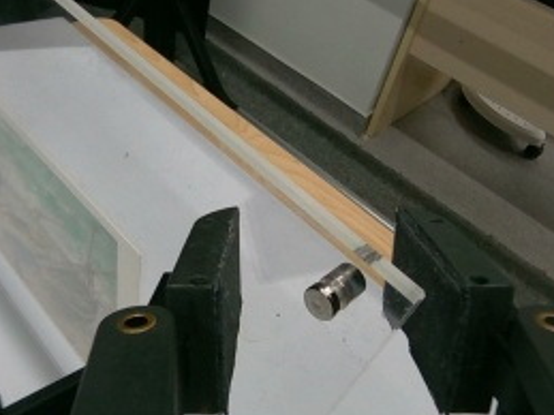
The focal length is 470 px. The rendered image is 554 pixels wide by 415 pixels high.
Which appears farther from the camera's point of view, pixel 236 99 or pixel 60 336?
pixel 236 99

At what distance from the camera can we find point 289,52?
166.7cm

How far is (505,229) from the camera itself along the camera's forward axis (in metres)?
1.41

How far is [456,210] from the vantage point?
1.43 meters

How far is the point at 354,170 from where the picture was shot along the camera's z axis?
1474mm

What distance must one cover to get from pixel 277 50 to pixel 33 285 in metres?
1.54

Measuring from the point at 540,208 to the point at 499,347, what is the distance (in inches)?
65.48

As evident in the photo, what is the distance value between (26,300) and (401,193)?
1.25m

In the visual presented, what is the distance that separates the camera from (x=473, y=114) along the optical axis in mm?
1850

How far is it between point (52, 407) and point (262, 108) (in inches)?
62.97

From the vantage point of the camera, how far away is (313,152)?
1.50 metres

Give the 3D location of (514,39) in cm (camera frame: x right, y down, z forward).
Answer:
(60.3, -42.6, 118.0)

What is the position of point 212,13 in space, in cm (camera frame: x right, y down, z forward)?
(-25.2, -76.4, 184.3)

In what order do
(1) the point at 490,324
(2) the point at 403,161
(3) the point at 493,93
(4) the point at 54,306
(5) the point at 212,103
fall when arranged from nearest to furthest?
(1) the point at 490,324 → (4) the point at 54,306 → (5) the point at 212,103 → (3) the point at 493,93 → (2) the point at 403,161

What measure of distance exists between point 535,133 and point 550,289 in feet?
2.10

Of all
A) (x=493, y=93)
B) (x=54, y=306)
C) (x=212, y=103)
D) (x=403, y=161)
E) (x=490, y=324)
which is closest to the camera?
(x=490, y=324)

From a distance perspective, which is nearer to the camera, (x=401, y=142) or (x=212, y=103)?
(x=212, y=103)

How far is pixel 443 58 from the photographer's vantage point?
1.33m

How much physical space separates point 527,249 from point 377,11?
0.83m

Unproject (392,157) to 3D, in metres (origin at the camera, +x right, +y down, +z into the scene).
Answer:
(0.386, -0.167, 1.555)

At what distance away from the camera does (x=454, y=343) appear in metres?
0.07

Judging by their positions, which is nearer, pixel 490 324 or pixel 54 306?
pixel 490 324

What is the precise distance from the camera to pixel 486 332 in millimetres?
74
